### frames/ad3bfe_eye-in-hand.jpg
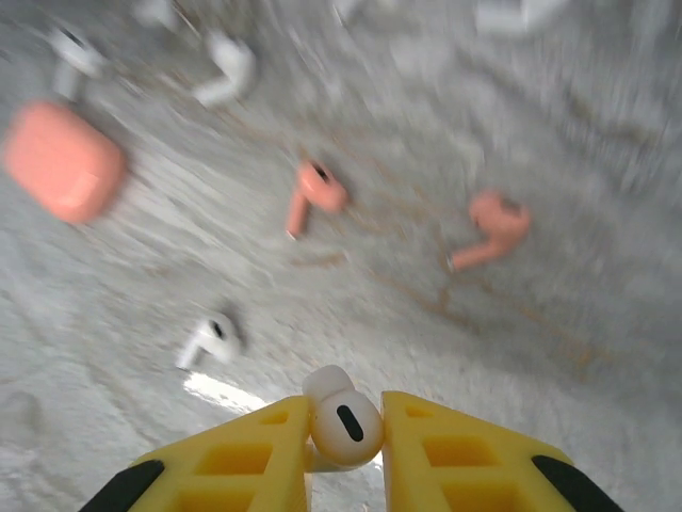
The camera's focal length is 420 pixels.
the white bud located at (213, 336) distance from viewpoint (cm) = 17.1
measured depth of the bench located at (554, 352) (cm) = 14.7
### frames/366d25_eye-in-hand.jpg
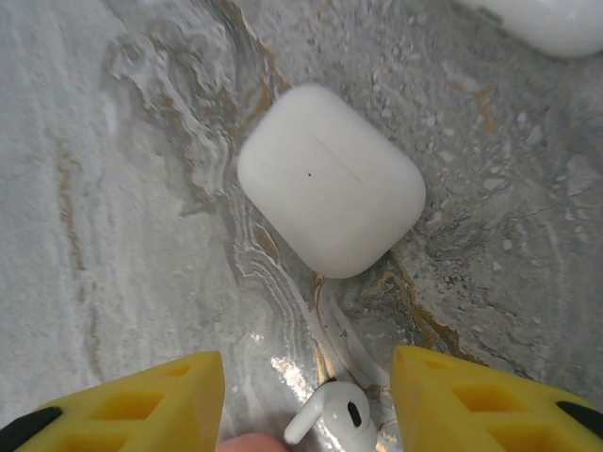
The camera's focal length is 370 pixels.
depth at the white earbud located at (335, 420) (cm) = 11.0
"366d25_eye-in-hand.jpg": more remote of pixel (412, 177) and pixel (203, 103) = pixel (203, 103)
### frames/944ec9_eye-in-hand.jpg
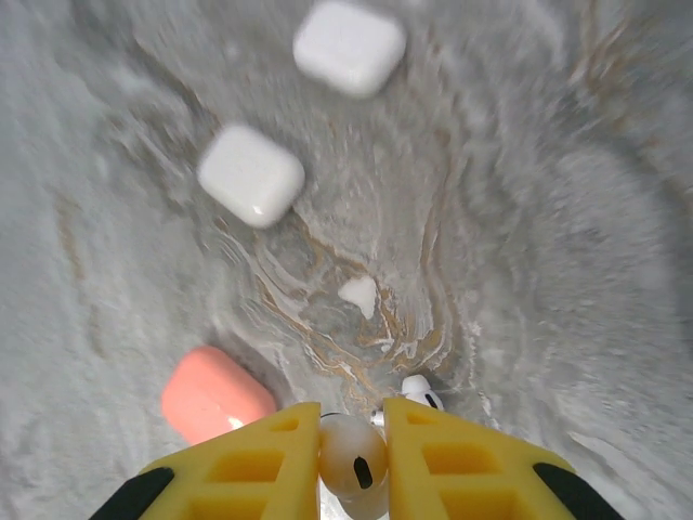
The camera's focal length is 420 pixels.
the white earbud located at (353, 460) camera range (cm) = 8.0
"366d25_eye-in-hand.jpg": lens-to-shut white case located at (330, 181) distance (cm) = 10.9
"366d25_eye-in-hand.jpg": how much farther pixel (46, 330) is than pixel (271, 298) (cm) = 5.2
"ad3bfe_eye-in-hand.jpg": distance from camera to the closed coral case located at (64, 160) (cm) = 18.7
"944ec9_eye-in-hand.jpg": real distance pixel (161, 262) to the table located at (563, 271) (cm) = 21.7
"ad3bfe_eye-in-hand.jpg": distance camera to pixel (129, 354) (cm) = 19.7
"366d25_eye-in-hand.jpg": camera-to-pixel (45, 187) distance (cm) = 19.4
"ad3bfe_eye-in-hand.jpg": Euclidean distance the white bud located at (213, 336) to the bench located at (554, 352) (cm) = 13.1
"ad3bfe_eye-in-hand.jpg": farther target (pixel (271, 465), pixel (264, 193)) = pixel (264, 193)
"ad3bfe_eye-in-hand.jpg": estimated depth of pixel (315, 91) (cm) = 17.6
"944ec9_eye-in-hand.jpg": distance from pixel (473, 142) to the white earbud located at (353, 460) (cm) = 17.4
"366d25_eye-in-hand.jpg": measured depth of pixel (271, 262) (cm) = 13.6
